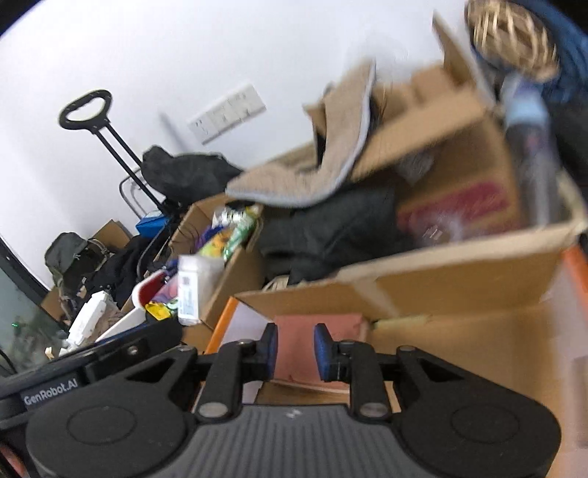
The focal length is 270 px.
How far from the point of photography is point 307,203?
29.4cm

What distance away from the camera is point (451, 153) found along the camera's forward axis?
27.7cm

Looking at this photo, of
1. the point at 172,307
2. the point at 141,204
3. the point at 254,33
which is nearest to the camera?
the point at 172,307

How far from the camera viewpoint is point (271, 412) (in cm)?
5.3

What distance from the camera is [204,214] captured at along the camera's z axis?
1.841 feet

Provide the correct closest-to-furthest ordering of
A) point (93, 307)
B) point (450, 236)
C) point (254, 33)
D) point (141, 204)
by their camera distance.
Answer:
point (450, 236), point (93, 307), point (254, 33), point (141, 204)

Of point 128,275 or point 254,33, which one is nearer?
point 254,33

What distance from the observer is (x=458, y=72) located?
0.997 ft

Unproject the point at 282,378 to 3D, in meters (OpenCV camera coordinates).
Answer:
(-0.011, 0.100, 0.229)

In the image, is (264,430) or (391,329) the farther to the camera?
(391,329)

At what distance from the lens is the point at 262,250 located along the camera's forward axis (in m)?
0.349

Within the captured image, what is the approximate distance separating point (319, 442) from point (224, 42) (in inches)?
30.98

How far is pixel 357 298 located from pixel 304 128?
0.589m

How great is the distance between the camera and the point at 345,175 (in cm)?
27.3

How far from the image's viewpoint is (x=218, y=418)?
2.00 inches

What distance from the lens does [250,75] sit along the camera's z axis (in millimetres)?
578

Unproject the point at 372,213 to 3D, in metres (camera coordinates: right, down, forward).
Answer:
(0.069, -0.047, 0.237)

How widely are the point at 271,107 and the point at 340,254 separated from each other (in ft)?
1.854

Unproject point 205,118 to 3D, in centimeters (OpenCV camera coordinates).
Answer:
(-26.5, -43.7, 69.3)

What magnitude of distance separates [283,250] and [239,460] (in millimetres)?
279

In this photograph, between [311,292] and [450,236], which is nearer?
[311,292]

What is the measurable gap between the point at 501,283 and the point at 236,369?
20.3cm

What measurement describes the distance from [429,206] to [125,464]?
0.373 meters
